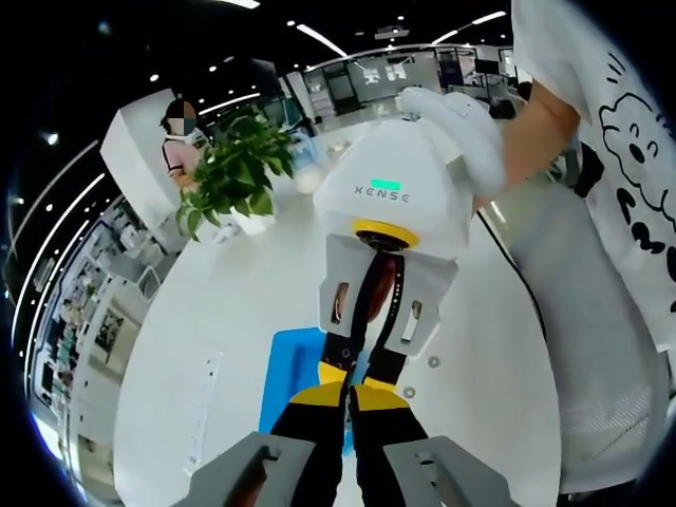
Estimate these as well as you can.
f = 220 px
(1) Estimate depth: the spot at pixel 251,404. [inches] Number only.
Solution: 12.2
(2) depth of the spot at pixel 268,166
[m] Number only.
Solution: 0.510
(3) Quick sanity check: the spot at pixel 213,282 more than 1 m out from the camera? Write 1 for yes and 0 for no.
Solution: 0
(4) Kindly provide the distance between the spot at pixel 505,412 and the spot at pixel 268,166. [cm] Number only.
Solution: 69.5
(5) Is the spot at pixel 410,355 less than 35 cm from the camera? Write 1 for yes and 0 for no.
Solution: 1
